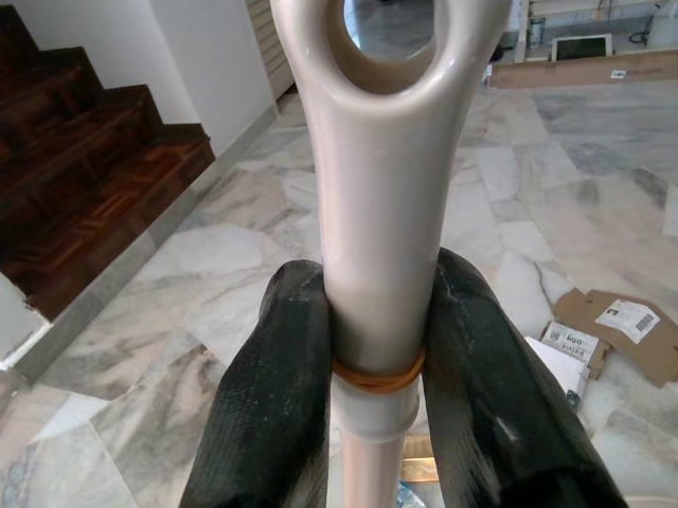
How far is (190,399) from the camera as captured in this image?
40.30 inches

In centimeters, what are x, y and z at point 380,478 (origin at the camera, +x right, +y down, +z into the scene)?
(1.2, 6.6, 12.7)

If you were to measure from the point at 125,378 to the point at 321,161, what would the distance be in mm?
1224

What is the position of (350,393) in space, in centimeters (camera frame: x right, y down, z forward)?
(0.2, 2.9, 9.0)

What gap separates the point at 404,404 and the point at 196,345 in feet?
3.738

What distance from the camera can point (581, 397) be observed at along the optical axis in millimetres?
846

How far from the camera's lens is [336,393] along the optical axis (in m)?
0.092

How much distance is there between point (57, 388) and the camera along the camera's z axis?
113.1 cm

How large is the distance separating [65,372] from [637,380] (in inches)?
54.22

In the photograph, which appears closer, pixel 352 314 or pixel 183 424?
pixel 352 314

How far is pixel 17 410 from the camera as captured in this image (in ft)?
3.632

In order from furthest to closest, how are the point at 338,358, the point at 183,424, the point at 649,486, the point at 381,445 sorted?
the point at 183,424, the point at 649,486, the point at 381,445, the point at 338,358

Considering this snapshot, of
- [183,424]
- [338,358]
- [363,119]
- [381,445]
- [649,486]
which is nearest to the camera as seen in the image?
[363,119]

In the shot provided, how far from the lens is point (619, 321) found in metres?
0.911

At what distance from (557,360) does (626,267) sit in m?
0.392

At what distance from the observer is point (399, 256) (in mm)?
71

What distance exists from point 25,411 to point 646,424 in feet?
4.603

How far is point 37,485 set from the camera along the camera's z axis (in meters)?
0.945

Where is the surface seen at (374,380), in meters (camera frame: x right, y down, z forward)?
(0.007, 0.025, 0.087)

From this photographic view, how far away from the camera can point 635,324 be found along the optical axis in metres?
0.895

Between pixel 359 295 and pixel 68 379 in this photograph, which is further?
pixel 68 379

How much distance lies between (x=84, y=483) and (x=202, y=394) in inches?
11.37

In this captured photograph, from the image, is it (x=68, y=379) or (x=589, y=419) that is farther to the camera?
(x=68, y=379)
